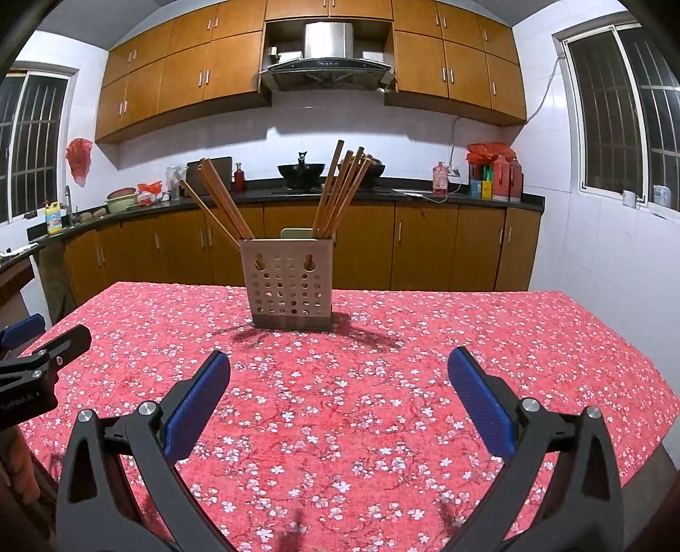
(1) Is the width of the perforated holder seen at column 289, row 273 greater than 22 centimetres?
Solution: no
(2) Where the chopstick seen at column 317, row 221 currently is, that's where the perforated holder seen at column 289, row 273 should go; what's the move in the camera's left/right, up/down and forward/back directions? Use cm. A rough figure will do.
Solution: 4 right, 7 up, 3 back
